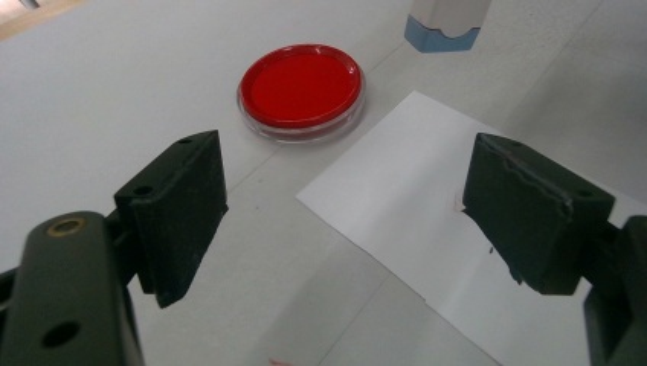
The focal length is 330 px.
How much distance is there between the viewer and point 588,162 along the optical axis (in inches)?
6.71

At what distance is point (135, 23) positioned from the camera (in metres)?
0.294

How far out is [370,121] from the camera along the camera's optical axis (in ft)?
0.658

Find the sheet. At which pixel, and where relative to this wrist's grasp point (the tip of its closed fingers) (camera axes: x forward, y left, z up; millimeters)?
(412,221), offset (52, -38, -23)

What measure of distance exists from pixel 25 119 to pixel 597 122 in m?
0.366

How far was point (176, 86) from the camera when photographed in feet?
0.780

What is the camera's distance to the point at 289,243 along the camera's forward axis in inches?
6.29

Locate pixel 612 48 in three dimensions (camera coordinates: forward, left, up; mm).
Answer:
(219, -193, 90)

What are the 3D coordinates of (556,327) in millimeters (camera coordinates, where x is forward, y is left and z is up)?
(129, -91, -56)

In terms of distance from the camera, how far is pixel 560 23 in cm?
23.9

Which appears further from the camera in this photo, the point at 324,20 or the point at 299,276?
the point at 324,20

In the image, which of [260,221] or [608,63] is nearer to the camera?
[260,221]

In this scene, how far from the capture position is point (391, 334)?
13.3cm

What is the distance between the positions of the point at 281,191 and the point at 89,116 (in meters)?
0.155

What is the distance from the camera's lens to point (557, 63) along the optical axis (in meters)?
0.216

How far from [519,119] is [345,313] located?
148mm

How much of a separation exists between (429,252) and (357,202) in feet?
0.138

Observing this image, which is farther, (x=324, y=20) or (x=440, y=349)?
(x=324, y=20)
